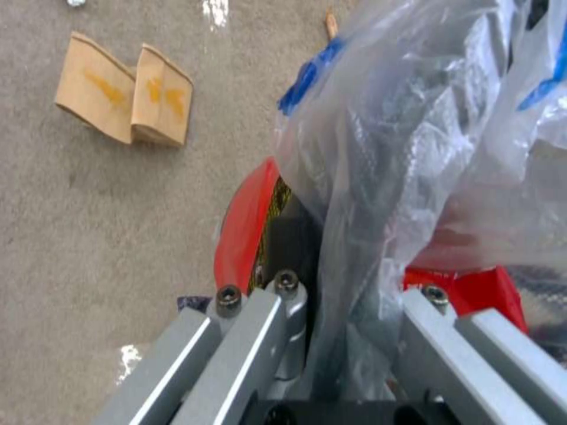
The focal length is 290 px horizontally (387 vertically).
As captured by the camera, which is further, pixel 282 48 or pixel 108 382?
pixel 282 48

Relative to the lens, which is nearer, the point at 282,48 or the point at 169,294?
the point at 169,294

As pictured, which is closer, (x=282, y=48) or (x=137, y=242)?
(x=137, y=242)

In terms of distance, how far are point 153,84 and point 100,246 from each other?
17.5 centimetres

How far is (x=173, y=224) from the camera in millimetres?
405

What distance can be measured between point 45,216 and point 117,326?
0.456ft

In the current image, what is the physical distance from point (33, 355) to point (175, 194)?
220 millimetres

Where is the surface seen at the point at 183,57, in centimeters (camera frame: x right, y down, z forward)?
(-15.1, -17.4, 43.5)

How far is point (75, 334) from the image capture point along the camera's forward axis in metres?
0.358

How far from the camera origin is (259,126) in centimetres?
45.7

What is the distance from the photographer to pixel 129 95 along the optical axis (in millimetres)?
366

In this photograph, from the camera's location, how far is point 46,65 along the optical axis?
1.258ft

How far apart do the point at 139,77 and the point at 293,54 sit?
254mm

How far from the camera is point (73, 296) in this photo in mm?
363

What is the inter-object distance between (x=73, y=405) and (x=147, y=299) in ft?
0.403

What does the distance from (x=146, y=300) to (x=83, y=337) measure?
7.9cm

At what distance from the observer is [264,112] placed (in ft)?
1.518

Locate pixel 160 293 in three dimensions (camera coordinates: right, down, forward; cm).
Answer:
(-16.6, 8.5, 39.0)

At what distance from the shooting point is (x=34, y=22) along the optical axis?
38.5cm

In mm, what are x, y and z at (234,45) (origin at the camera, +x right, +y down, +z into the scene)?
(-77, -198, 458)

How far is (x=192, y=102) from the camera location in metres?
0.431
